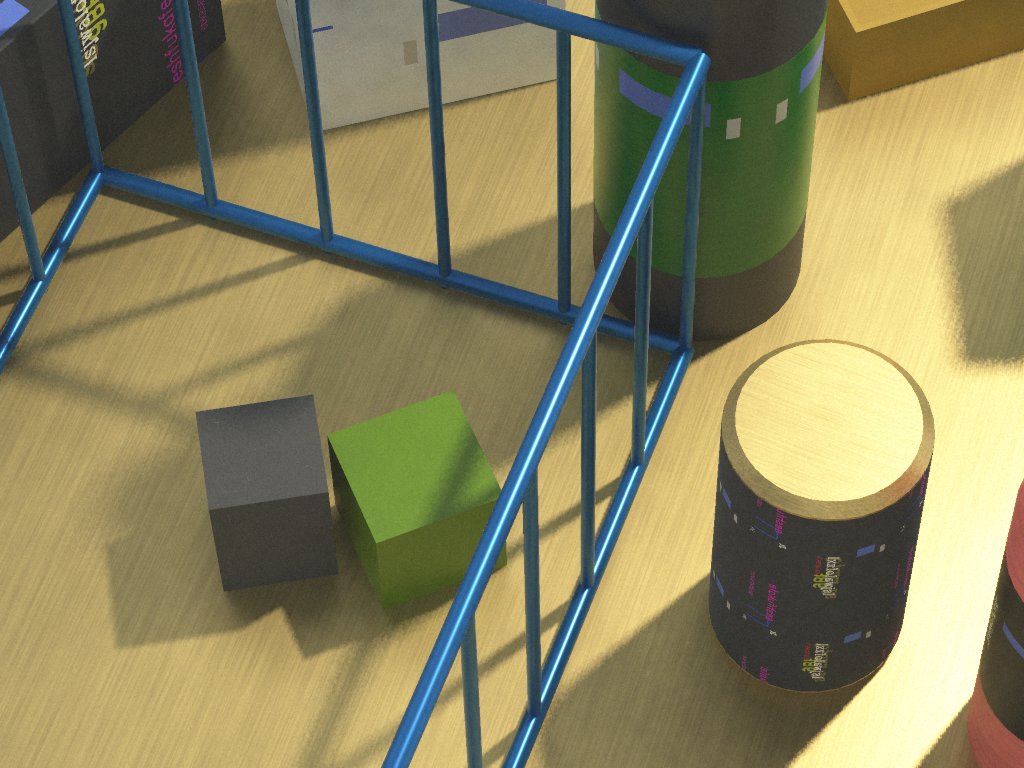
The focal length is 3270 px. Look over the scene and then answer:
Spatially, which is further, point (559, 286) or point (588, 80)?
point (588, 80)

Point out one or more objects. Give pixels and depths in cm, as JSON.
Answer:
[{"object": "block", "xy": [267, 492], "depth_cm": 107.8}, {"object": "cube", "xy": [413, 496], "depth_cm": 108.7}]

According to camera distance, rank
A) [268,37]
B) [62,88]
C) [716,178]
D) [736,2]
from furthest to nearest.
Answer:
[268,37] → [62,88] → [716,178] → [736,2]

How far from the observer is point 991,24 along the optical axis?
4.014ft

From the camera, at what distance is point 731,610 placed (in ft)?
3.522

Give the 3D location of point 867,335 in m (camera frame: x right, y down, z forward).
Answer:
(0.128, -0.017, 1.174)

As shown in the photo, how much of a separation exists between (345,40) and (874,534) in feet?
0.986

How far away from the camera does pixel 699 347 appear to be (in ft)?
3.846

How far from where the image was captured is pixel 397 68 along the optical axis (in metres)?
1.208

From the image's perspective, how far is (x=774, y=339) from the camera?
1.173 metres

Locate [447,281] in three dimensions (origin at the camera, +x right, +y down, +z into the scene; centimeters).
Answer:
(-2.3, -3.7, 118.1)

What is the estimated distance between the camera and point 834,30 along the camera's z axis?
122.1 cm

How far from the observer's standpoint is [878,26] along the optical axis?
1.199 meters

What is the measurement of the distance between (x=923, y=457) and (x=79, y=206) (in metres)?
0.356

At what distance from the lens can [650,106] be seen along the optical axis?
1.068m

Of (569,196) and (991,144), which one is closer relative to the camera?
(569,196)

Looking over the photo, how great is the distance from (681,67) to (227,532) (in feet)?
0.709

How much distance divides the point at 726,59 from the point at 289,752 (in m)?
0.271
